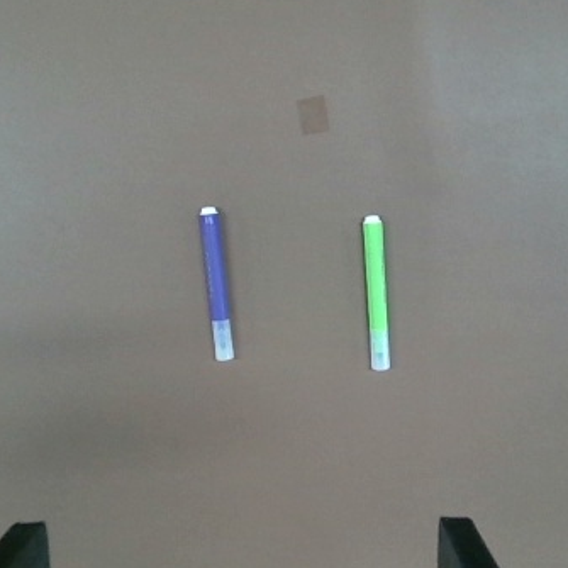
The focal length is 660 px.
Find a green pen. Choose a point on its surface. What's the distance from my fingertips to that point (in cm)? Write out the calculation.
Where the fingertips would meet: at (247, 532), depth ≈ 16.4 cm
Green pen: at (372, 226), depth ≈ 55.3 cm
Forward = object depth - fingertip depth = 55.3 - 16.4 = 38.9 cm
Right of the fingertips ≈ 8.1 cm
Down from the fingertips ≈ -11.0 cm
Total distance = √(forward² + right² + down²) = √(38.9² + 8.1² + (-11.0)²) = 41.2 cm
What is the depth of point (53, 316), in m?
0.58
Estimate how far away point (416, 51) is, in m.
0.54
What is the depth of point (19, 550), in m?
0.14
